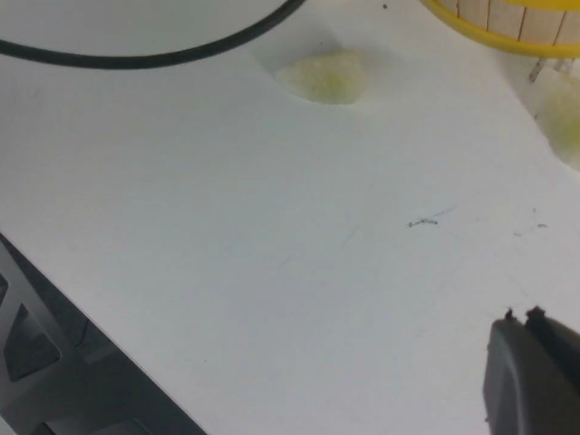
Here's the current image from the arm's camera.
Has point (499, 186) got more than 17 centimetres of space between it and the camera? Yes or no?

Yes

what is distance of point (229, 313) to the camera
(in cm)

34.9

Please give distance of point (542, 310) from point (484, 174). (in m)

0.081

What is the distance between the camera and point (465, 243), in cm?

31.0

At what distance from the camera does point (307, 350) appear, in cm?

33.0

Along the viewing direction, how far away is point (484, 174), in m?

0.313

